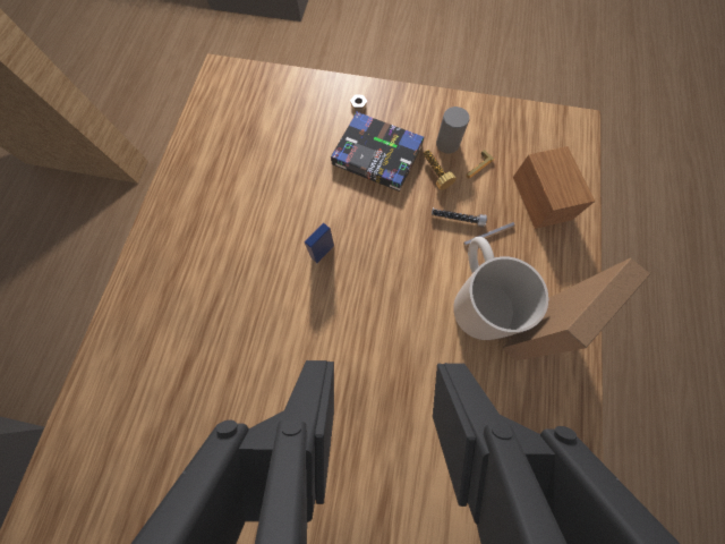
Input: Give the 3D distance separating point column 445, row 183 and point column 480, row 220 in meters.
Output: Roughly 0.064 m
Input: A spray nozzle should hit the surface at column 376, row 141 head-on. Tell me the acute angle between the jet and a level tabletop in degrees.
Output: Roughly 90°
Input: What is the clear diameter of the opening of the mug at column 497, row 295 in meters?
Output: Roughly 0.069 m
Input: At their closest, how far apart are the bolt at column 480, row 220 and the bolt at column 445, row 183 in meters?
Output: Roughly 0.028 m
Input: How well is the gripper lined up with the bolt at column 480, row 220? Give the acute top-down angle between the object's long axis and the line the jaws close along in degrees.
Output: Roughly 11°
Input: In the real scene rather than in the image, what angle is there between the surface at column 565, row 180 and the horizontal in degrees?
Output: Roughly 0°
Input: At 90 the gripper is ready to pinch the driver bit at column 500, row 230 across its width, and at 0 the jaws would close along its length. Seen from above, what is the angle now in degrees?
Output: Roughly 24°
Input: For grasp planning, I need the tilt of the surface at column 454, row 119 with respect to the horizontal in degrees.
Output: Roughly 1°
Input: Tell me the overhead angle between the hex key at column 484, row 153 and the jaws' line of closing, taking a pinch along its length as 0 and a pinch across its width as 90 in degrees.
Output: Roughly 40°
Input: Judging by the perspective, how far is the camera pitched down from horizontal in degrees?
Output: Roughly 72°
